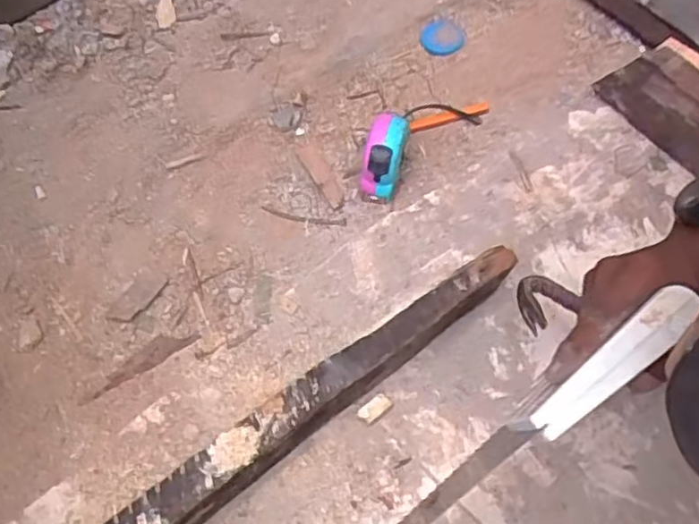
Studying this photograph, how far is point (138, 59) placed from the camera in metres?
0.822

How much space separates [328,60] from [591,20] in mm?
345

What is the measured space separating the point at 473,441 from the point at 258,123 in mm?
436

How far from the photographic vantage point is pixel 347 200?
2.374 feet

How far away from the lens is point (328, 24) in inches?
33.29

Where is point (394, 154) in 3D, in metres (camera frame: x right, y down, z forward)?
(0.045, -0.111, 0.676)

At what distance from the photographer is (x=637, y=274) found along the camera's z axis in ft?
1.404

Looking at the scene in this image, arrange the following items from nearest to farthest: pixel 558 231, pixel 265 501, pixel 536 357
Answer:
pixel 265 501
pixel 536 357
pixel 558 231

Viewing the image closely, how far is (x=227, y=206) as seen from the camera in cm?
72.1

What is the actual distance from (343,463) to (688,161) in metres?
0.484

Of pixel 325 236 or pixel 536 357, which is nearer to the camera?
pixel 536 357

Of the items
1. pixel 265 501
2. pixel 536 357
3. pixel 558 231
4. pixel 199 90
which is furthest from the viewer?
pixel 199 90

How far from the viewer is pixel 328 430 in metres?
0.589

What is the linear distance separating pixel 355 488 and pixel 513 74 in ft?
1.761

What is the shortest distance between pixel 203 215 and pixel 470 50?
406 mm

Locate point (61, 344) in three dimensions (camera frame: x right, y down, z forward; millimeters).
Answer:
(-288, 83, 633)

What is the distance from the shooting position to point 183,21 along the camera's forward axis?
869 mm

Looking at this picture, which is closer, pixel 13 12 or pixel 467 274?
pixel 467 274

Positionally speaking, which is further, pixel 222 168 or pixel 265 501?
pixel 222 168

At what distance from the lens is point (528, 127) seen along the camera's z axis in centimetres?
77.8

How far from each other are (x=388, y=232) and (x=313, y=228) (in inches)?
3.17

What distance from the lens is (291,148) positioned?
762 mm

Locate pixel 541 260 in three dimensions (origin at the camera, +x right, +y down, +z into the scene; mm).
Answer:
(192, -2, 682)
